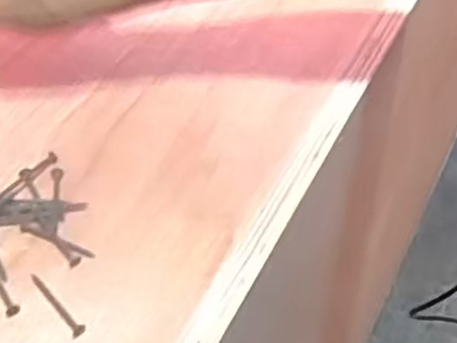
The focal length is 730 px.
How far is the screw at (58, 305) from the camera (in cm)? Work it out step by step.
Edge pixels: (34, 274), (79, 336)
Physical size: about 4.2 cm
Apparent size = sqrt((79 - 34)^2 + (336 - 274)^2) = 77 px
Distance = focal length * physical size / apparent size = 730 * 4.2 / 77 = 39.8 cm
